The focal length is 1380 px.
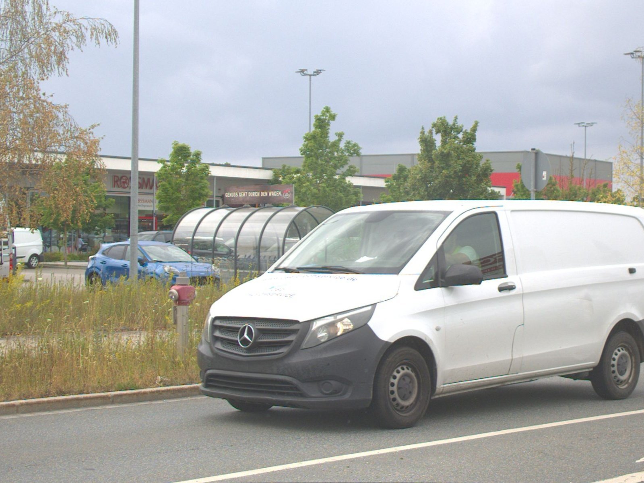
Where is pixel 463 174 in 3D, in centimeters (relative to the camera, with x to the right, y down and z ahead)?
(360, -169, 3500)

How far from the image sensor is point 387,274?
38.0ft

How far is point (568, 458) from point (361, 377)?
2082 millimetres

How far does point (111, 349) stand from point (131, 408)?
1.42 m

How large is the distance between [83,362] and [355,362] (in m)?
3.22

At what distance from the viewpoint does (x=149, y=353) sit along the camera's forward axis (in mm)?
15067

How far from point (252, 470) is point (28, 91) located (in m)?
12.5

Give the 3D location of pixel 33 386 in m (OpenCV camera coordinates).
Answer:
(-2.60, 1.29, 12.44)

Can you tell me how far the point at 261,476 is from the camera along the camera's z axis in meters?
8.59

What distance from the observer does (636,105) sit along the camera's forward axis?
32533mm

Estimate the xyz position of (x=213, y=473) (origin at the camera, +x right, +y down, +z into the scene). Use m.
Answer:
(-0.68, 1.45, 8.68)

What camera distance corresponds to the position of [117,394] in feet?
40.9

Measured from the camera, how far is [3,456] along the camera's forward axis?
30.8 ft

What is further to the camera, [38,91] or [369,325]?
[38,91]

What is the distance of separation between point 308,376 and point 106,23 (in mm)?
11415

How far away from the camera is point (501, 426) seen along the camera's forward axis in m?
11.2

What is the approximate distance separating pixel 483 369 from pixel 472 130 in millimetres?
25101

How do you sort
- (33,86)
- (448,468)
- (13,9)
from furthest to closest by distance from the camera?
(13,9)
(33,86)
(448,468)

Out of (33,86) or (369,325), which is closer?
(369,325)

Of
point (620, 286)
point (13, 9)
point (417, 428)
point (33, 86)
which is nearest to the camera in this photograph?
point (417, 428)

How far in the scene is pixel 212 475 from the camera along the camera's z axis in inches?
340

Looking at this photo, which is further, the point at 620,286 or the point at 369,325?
the point at 620,286

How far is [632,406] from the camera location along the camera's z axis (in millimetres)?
12632
